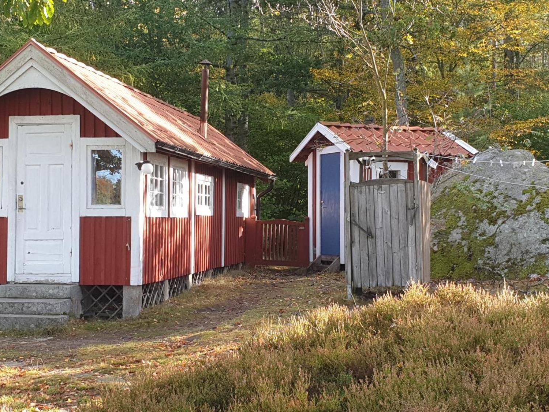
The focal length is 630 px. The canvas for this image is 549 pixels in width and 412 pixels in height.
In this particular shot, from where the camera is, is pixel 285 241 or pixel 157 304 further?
pixel 285 241

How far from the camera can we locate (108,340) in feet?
27.1

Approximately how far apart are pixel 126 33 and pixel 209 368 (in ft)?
58.2

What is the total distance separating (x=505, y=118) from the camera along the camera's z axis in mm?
20469

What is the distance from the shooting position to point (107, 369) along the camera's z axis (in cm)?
653

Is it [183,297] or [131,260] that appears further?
[183,297]

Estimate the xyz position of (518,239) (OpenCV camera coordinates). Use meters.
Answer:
(3.85, 0.53, 10.22)

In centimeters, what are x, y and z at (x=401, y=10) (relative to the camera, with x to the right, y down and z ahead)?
(277, -426, 1396)

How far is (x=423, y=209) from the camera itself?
8.64 meters

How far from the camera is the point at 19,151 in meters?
9.80

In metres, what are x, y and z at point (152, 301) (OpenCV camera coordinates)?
(-2.03, 1.60, 10.44)

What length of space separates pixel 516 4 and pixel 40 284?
17.5m

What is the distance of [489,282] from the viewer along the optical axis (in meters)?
9.88

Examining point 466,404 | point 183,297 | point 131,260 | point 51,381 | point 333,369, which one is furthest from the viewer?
point 183,297

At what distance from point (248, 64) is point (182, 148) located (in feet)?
44.0

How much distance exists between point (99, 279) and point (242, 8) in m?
15.1

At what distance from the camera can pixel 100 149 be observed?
9.69 m

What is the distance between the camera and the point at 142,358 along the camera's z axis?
6.92 metres

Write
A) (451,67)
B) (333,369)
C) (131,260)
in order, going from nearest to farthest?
(333,369)
(131,260)
(451,67)

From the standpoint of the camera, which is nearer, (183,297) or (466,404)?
(466,404)

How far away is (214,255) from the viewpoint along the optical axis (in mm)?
13730

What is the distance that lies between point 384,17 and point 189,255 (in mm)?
8856

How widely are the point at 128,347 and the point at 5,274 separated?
334 centimetres
